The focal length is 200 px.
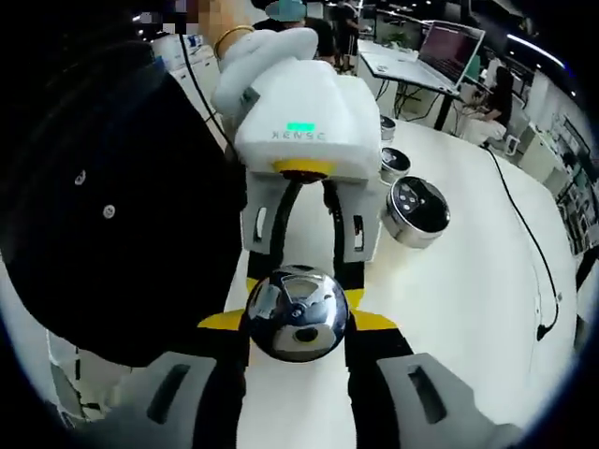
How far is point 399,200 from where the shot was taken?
0.123 metres

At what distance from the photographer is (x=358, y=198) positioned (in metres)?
0.124

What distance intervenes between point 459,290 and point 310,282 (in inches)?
9.35

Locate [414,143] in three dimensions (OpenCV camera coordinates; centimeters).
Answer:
(25.8, -17.7, 35.2)

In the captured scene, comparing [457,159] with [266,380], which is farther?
[457,159]

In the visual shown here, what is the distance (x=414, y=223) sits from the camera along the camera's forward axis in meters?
0.113

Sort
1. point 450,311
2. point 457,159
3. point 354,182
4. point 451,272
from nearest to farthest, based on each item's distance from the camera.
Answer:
1. point 354,182
2. point 450,311
3. point 451,272
4. point 457,159

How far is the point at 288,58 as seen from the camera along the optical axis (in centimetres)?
6.2

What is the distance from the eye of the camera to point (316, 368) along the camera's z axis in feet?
0.541

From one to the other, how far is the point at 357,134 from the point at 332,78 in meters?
0.028

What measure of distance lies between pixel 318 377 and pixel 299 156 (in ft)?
0.677

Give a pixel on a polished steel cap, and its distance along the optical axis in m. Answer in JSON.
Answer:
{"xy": [297, 313], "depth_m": 0.092}

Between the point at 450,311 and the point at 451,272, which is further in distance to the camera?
the point at 451,272

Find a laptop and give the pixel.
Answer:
(439, 47)

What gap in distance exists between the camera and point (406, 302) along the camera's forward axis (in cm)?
19.3

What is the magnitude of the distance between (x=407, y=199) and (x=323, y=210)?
0.498 ft

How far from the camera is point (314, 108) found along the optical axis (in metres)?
0.061

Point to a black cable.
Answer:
(535, 240)

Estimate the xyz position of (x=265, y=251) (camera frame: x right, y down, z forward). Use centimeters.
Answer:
(-2.2, 1.9, 13.9)

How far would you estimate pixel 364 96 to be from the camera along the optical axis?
70 mm
